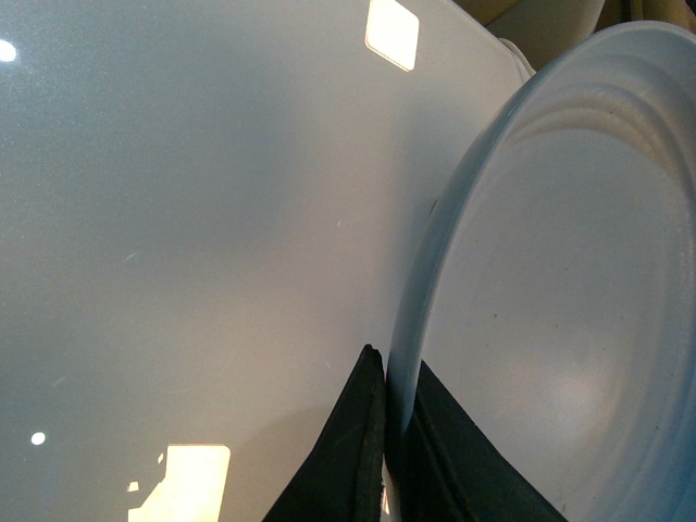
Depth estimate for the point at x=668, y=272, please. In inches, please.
~6.8in.
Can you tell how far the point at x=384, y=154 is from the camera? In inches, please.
~17.9in.
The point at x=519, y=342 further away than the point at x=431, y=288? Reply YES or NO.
YES.
